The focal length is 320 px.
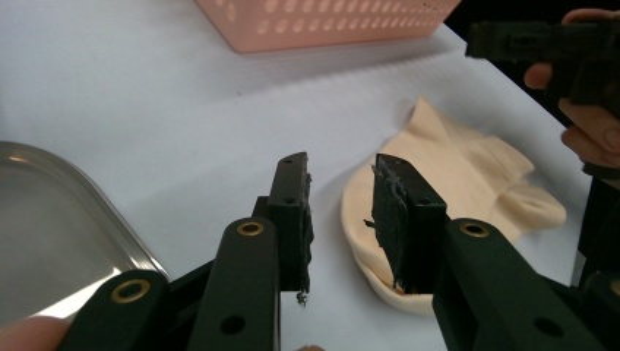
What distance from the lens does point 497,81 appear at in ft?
1.278

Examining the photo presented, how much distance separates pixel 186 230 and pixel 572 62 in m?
0.259

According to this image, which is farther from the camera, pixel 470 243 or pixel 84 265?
pixel 84 265

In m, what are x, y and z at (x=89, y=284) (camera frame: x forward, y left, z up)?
(0.105, 0.073, -0.036)

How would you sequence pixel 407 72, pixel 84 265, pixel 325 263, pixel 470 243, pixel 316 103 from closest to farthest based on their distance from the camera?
pixel 470 243 < pixel 84 265 < pixel 325 263 < pixel 316 103 < pixel 407 72

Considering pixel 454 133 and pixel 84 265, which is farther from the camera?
pixel 454 133

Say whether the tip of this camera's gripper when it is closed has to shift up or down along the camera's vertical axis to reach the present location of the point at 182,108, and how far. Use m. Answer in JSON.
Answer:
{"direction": "up", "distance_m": 0.037}

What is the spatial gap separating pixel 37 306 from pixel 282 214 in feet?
0.284

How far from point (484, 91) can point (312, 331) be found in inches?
13.19

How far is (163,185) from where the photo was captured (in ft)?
0.457

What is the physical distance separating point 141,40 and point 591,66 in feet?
0.918

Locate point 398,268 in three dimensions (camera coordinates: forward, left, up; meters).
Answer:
(0.080, -0.022, -0.023)

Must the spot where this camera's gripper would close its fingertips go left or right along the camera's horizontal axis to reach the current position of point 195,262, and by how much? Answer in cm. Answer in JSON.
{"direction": "left", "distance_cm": 5.6}

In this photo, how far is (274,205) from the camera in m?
0.074

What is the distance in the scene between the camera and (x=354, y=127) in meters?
0.218

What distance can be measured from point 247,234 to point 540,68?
0.253 m

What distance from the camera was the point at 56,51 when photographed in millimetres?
154

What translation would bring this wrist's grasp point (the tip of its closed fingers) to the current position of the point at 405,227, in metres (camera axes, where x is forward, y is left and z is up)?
(-0.034, -0.013, -0.011)

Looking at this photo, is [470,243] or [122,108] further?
[122,108]

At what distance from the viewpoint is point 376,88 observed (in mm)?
258

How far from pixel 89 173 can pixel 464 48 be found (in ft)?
1.407

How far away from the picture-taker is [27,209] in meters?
0.109

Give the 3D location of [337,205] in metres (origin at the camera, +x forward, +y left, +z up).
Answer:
(0.174, -0.015, -0.016)

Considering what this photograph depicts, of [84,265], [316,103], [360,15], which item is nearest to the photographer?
[84,265]

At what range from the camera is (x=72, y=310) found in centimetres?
10.0

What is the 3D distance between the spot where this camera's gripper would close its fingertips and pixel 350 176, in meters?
0.080

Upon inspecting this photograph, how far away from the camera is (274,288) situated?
0.055 m
